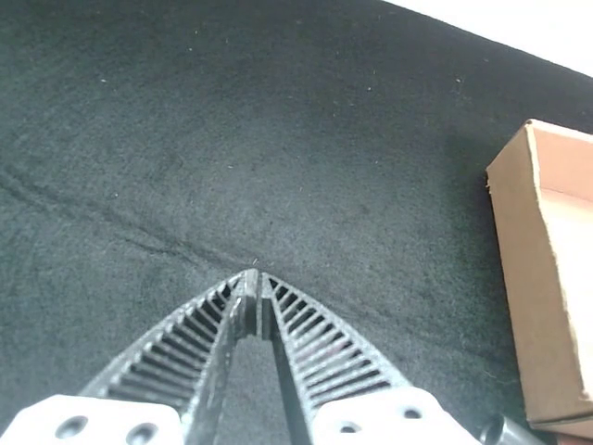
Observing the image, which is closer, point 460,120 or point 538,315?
point 538,315

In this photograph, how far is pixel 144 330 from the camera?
149mm

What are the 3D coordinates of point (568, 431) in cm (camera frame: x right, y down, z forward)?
(10.3, 7.9, 15.3)

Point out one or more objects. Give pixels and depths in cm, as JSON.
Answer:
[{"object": "cloth", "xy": [232, 140], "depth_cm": 20.8}]

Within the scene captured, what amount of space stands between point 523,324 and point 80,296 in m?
0.174

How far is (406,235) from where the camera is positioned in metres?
0.200

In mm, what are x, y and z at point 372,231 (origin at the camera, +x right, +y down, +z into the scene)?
(39, 7, 197)

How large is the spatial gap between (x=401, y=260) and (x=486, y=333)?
46mm

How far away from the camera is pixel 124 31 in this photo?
232 mm

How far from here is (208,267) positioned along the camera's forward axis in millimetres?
167

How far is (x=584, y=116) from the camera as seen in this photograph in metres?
0.299

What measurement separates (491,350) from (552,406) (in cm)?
3.1

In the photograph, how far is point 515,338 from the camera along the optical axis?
0.180m

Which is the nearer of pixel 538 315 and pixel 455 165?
pixel 538 315

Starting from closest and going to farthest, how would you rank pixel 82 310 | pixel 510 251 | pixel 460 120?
pixel 82 310, pixel 510 251, pixel 460 120

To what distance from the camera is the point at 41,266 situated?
0.152 metres

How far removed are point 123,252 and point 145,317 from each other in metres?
0.028

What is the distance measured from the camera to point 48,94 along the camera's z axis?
0.197 meters
